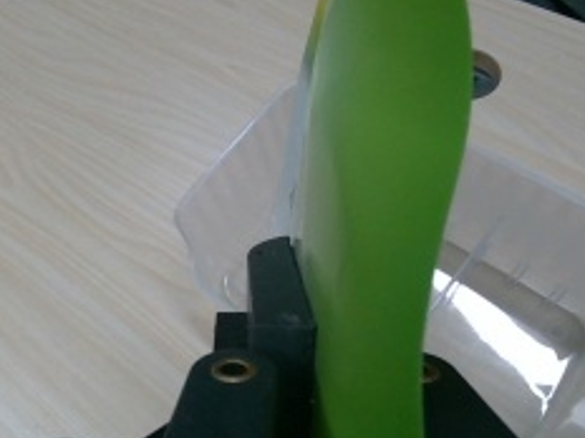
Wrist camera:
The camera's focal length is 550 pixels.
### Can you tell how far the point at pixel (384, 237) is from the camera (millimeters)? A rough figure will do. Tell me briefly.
Somewhere near 67mm.

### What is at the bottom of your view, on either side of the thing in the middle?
black gripper jaws

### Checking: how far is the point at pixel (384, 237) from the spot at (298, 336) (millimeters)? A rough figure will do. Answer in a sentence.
It comes to 21mm.

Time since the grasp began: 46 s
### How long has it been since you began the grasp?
46 seconds

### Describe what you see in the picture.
A smooth, bright green object is held upright between black gripper jaws, with a clear plastic tray behind it on a light wood-grain table.

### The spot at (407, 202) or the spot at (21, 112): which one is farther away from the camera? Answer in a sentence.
The spot at (21, 112), it's more distant.

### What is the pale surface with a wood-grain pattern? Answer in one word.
table

